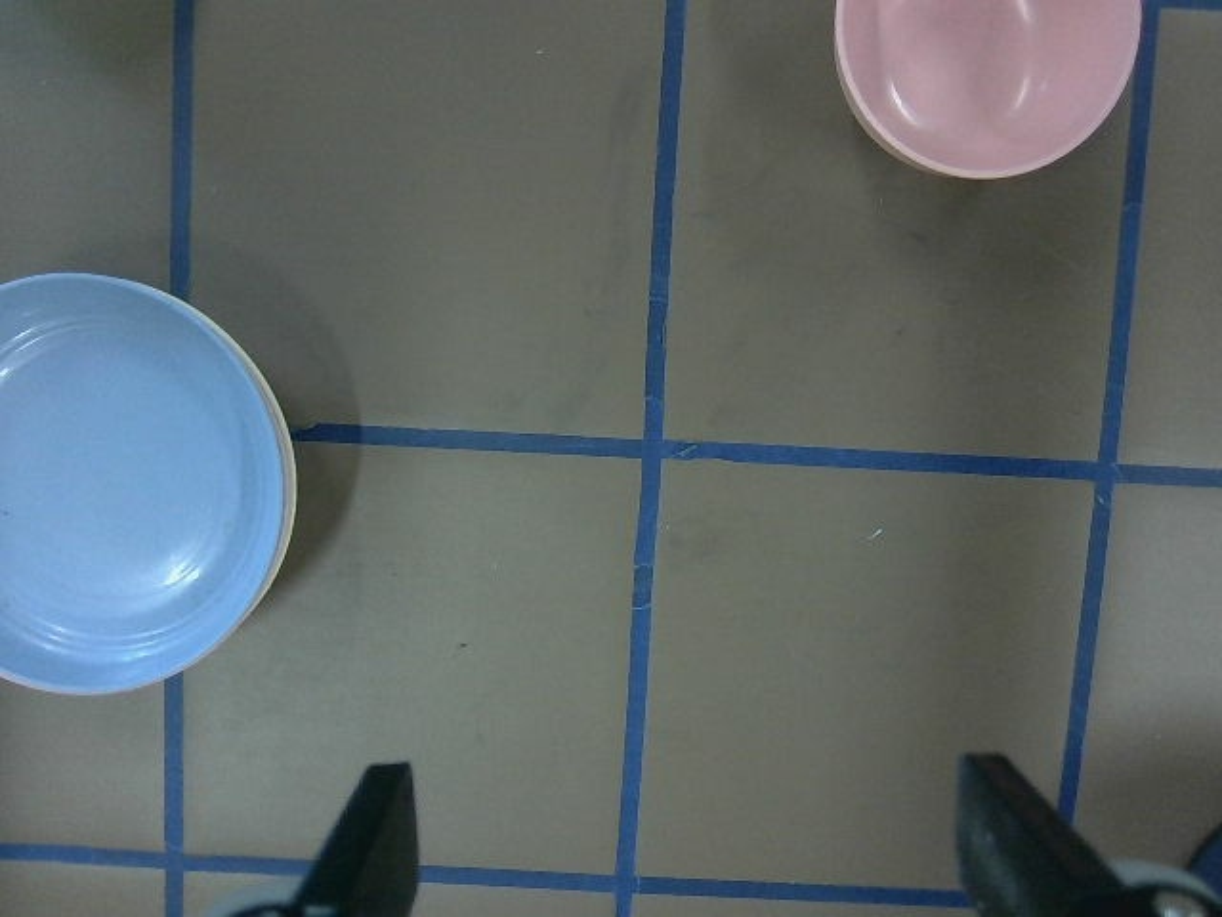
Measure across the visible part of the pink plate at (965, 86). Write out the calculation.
True size ≈ 12.9 cm
Opposite edges: (844, 89), (1123, 89)
Apparent size = 1123 − 844 = 279 px
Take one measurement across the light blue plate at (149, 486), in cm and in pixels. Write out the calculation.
True size ≈ 19.5 cm
Opposite edges: (147, 287), (147, 682)
Apparent size = 682 − 287 = 395 px
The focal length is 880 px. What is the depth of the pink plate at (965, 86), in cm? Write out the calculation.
Distance from the camera = focal length × true size ÷ apparent size = 880 × 12.9 ÷ 279 = 40.7 cm
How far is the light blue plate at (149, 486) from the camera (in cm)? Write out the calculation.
Distance from the camera = focal length × true size ÷ apparent size = 880 × 19.5 ÷ 395 = 43.4 cm
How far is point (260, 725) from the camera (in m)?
0.475
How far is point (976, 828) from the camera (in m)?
0.139
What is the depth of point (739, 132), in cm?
44.6
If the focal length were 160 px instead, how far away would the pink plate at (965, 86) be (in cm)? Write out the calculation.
Distance from the camera = focal length × true size ÷ apparent size = 160 × 12.9 ÷ 279 = 7.4 cm
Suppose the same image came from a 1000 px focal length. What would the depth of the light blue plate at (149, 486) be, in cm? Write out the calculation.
Distance from the camera = focal length × true size ÷ apparent size = 1000 × 19.5 ÷ 395 = 49.4 cm
